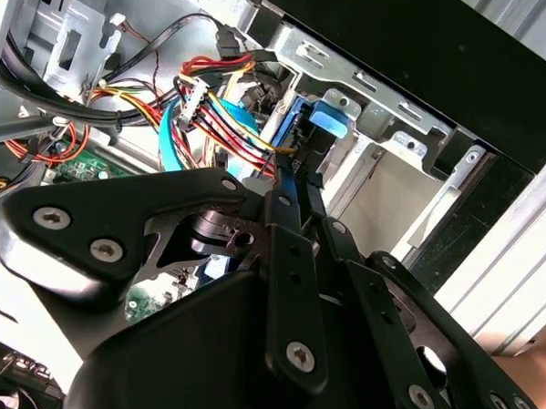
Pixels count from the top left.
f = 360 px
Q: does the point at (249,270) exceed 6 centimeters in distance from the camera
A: Yes.
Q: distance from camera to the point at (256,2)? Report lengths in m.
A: 0.133 meters.
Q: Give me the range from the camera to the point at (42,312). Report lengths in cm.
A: 6.5 centimeters.
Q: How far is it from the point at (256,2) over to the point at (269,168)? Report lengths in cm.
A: 6.8 centimeters.
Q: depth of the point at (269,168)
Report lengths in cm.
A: 16.8 centimeters.
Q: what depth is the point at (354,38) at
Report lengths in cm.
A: 13.3 centimeters.
